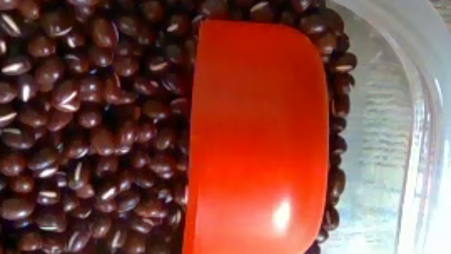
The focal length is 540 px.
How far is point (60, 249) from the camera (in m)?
0.133
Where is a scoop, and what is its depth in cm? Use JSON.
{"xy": [258, 116], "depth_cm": 10.8}
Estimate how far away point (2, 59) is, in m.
0.119
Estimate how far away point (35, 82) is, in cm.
12.2
